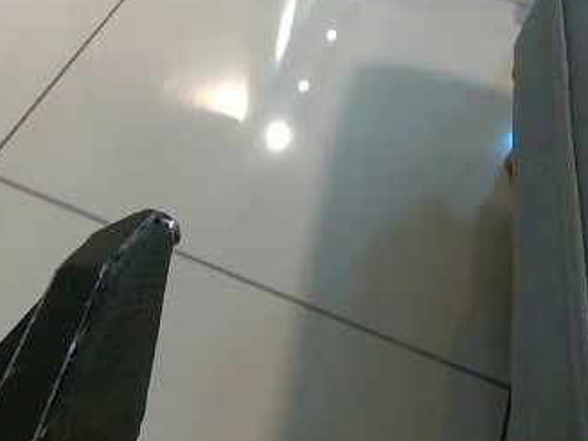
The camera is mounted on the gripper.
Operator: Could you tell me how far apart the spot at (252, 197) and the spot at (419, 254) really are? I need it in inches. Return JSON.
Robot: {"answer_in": 7.8}
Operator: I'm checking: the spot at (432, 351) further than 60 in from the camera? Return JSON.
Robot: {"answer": false}
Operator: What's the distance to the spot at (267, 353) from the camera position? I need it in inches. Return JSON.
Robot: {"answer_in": 30.1}
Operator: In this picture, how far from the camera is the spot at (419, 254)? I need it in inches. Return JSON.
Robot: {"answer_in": 32.8}
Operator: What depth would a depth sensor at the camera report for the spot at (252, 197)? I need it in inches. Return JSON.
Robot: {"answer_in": 33.1}
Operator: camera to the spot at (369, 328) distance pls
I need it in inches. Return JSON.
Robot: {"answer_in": 31.0}
